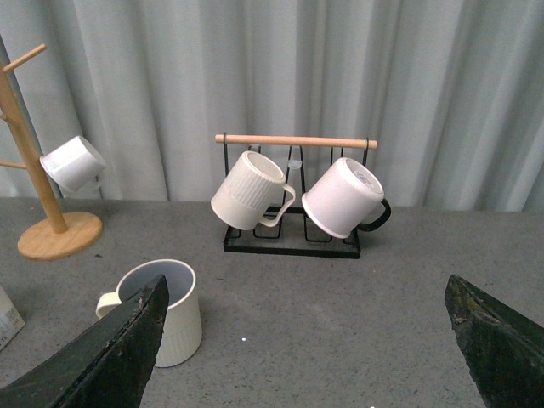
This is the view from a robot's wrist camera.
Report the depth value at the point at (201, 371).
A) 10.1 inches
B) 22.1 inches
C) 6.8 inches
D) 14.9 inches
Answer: D
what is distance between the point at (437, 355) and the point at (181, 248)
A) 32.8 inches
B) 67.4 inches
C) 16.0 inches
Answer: C
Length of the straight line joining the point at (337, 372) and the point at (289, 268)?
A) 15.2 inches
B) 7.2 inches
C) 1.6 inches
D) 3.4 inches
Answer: B
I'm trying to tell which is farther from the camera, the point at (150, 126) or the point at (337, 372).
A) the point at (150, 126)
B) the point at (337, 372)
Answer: A
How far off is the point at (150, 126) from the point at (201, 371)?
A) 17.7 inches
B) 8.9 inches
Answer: A
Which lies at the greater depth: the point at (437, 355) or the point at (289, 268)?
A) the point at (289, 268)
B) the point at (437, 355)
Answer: A
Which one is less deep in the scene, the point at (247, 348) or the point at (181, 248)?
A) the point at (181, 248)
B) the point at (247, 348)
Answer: B
